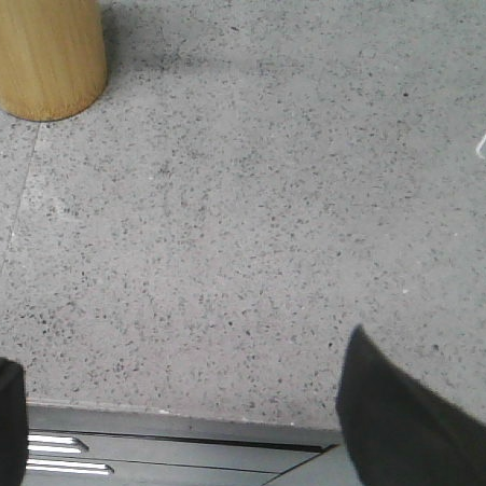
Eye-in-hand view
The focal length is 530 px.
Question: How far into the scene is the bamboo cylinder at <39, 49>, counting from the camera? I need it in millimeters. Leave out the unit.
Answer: 294

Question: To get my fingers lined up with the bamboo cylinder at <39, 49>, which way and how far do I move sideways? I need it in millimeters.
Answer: left by 76

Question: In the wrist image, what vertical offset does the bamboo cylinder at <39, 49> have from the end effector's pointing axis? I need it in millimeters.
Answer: up by 69

